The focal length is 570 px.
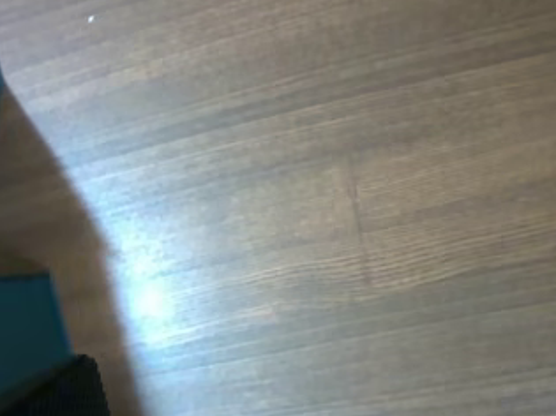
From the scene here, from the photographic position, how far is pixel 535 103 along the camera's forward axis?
14.83 inches

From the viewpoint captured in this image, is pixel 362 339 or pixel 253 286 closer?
pixel 362 339

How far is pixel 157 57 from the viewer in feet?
1.533

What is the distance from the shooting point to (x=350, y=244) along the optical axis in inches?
16.31

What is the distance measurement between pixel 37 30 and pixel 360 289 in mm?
337

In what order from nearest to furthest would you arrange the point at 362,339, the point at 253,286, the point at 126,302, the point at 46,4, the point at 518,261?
the point at 518,261, the point at 362,339, the point at 253,286, the point at 126,302, the point at 46,4

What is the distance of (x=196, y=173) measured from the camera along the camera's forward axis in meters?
0.453

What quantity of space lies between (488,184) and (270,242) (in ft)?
0.536

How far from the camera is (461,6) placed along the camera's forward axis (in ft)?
1.296

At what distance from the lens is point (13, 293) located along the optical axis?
1.471ft

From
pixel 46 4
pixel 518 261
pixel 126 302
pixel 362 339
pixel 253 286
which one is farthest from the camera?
pixel 46 4

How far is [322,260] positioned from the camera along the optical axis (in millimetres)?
420

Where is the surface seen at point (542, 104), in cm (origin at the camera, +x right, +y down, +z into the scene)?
(18.6, -7.2, 37.5)

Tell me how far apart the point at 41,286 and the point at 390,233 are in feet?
0.881

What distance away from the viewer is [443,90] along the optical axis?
0.397 m

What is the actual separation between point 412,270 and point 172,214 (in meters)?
0.187

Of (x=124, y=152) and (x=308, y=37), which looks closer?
(x=308, y=37)

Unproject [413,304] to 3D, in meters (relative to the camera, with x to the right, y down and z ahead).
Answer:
(0.097, 0.068, 0.398)

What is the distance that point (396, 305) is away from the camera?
1.320 feet

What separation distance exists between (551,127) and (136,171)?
313 millimetres

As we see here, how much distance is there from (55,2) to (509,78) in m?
0.369

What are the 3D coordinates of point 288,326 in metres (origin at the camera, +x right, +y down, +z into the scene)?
(0.010, 0.086, 0.426)

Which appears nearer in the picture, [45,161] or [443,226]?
[443,226]
